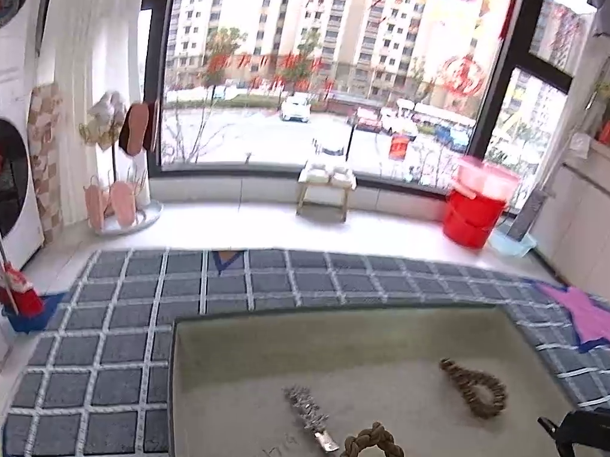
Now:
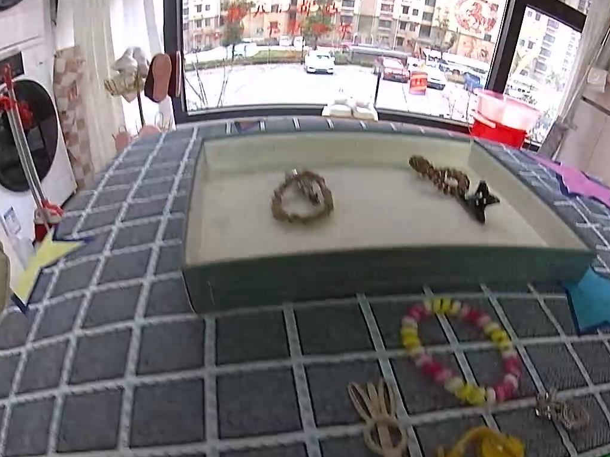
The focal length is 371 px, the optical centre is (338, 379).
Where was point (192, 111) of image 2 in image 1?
[166, 164]
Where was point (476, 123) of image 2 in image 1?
[454, 192]
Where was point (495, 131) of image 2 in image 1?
[474, 202]
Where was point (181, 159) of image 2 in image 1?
[148, 321]
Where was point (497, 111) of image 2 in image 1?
[477, 180]
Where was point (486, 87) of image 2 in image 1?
[467, 151]
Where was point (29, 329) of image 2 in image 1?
out of view
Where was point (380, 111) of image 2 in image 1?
[358, 176]
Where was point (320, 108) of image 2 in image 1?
[298, 171]
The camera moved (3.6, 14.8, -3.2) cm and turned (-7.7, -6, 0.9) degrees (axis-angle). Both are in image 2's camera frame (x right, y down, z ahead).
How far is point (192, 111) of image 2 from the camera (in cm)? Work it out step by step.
Same point in image 1: (166, 164)
Lens distortion: too large to triangulate
Depth by eye ≈ 150.0 cm
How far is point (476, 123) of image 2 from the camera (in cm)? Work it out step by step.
Same point in image 1: (454, 192)
Lens distortion: too large to triangulate
Depth by eye ≈ 150.2 cm
